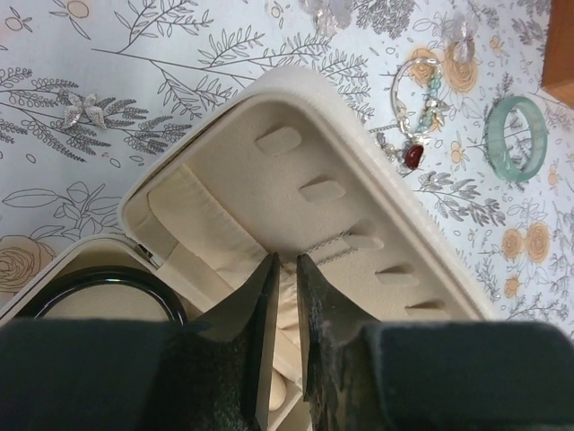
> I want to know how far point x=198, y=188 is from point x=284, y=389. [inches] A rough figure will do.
5 inches.
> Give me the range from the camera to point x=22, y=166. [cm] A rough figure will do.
16 centimeters.
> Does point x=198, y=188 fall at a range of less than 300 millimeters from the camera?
Yes.
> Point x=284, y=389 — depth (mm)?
182 millimeters.
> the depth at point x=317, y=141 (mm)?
114 millimeters.
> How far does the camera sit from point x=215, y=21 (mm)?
193 millimeters.
